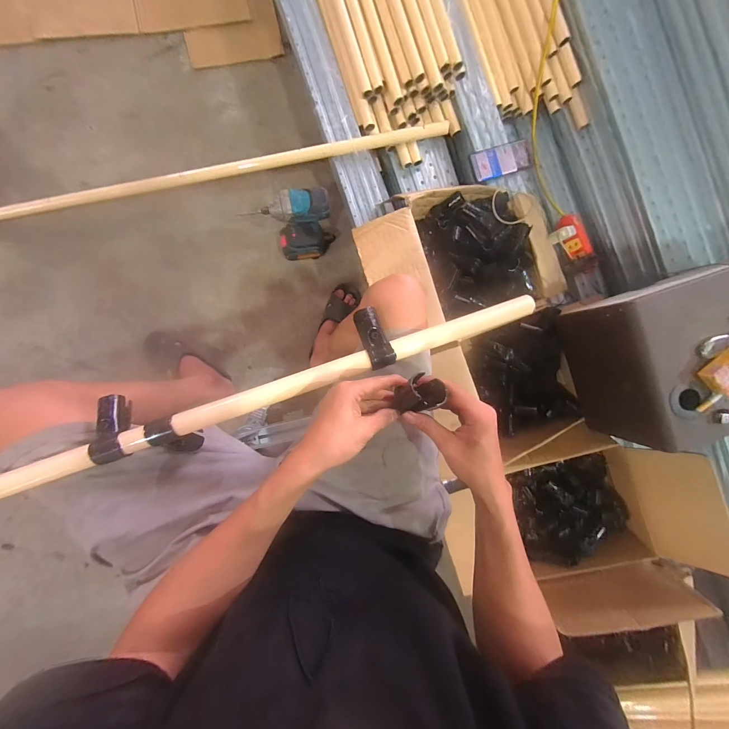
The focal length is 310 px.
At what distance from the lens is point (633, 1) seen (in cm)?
72.4

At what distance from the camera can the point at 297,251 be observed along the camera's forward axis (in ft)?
2.803

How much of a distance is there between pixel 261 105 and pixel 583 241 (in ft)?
3.259

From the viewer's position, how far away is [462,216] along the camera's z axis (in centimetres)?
73.2

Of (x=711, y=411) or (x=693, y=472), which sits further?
(x=693, y=472)

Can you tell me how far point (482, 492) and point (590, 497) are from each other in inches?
24.64

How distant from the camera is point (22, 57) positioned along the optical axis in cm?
87.1

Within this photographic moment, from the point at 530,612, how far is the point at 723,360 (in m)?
0.519

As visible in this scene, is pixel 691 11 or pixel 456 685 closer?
pixel 456 685

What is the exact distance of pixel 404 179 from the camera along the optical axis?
2.804 feet

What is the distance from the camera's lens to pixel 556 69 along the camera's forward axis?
2.570 feet

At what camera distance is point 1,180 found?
0.837 meters

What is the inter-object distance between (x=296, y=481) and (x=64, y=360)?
2.966ft

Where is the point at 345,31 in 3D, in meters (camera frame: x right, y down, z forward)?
(-0.046, -0.790, 0.746)

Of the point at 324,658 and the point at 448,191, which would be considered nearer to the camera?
the point at 324,658

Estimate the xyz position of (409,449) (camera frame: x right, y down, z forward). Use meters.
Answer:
(0.063, 0.118, 0.438)

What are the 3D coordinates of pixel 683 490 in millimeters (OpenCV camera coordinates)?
(642, 252, 631)

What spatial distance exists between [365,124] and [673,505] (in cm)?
109.3

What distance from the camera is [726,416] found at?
525 mm

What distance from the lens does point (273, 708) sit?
0.696 feet

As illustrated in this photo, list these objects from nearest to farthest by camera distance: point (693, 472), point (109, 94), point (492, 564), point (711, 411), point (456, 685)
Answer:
point (456, 685)
point (492, 564)
point (711, 411)
point (693, 472)
point (109, 94)

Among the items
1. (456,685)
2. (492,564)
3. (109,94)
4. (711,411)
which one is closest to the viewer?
(456,685)
